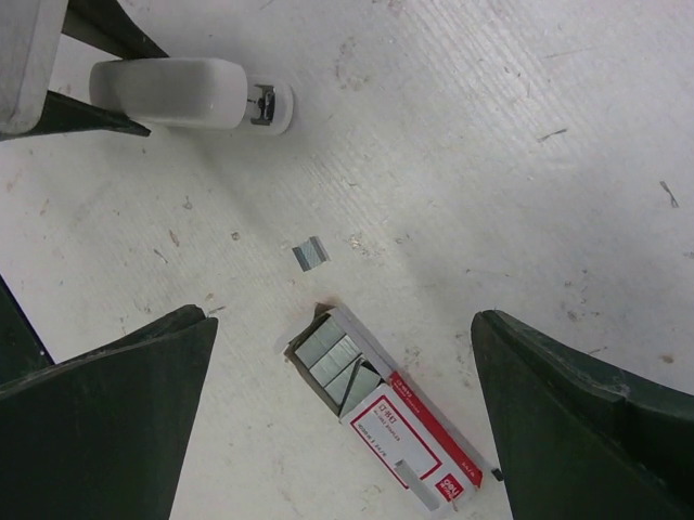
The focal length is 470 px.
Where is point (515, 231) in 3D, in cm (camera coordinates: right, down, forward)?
(7.7, -1.3, 21.4)

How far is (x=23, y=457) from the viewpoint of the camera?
2.49 inches

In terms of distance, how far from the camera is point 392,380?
9.30 inches

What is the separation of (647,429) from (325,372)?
0.20 meters

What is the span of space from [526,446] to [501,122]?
149 mm

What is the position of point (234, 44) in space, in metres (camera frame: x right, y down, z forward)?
(-0.060, -0.116, 0.252)

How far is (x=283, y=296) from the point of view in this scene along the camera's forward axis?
10.45 inches

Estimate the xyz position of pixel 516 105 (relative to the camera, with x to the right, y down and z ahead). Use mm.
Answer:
(75, -68, 205)

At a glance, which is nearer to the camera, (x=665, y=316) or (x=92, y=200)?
(x=665, y=316)

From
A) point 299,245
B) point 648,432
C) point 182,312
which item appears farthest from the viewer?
point 299,245

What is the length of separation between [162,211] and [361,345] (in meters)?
0.15

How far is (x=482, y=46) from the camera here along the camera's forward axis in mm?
206

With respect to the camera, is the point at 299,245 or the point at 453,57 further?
the point at 299,245

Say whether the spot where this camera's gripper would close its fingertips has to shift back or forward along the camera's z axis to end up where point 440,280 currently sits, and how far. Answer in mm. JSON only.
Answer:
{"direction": "forward", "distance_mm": 81}

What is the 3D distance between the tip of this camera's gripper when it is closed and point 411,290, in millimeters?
94

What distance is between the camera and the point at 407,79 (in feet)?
0.72

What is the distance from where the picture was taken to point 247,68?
25.1 centimetres

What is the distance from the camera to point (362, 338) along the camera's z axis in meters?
0.25

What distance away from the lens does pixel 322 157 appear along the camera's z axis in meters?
0.24

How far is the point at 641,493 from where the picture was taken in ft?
0.21

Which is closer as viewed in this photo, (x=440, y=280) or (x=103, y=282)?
(x=440, y=280)

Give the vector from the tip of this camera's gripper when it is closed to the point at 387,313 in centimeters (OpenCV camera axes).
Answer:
(2.3, 1.0, 9.4)

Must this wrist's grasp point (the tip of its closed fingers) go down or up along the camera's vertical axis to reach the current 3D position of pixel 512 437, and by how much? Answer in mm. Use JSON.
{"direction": "down", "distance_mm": 25}

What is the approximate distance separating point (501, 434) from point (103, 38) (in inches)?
9.06

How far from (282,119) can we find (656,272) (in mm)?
187

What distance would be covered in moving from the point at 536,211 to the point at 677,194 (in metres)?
0.05

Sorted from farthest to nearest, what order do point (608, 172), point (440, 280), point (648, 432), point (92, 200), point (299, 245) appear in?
point (92, 200) → point (299, 245) → point (440, 280) → point (608, 172) → point (648, 432)
